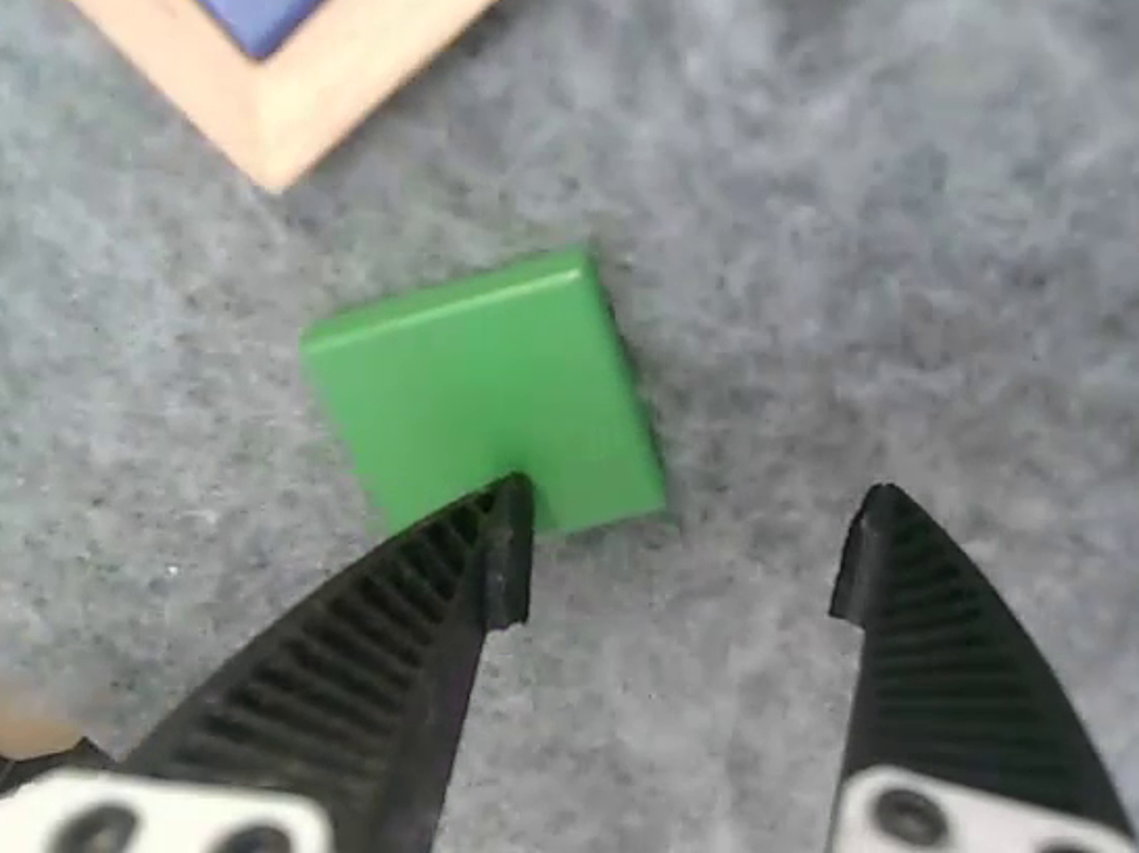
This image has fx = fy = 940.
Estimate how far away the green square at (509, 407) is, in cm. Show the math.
Physical size: about 3.8 cm
Edge pixels: (351, 455), (631, 372)
Size in pixels = sqrt((631 - 351)^2 + (455 - 372)^2) = 292 px
Distance from the camera = focal length * physical size / size in pixels = 940 * 3.8 / 292 = 12.2 cm
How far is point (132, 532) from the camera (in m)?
0.135
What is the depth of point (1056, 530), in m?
0.127
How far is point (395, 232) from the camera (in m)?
0.112
